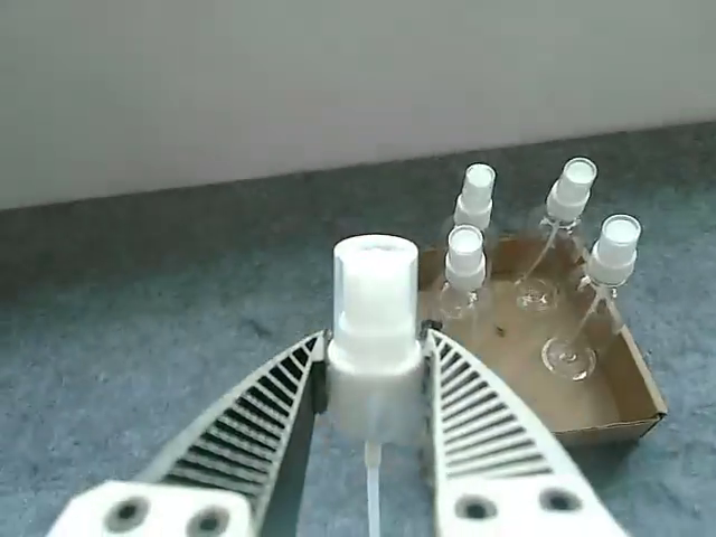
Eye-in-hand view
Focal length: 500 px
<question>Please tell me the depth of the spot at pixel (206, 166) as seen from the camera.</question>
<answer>51.6 cm.</answer>
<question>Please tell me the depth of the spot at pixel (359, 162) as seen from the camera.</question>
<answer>53.2 cm.</answer>
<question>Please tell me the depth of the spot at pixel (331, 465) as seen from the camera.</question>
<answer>33.6 cm.</answer>
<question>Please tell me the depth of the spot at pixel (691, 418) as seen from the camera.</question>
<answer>33.5 cm.</answer>
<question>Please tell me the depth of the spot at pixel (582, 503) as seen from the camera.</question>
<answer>7.3 cm.</answer>
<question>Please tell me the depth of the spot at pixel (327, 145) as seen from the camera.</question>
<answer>51.2 cm.</answer>
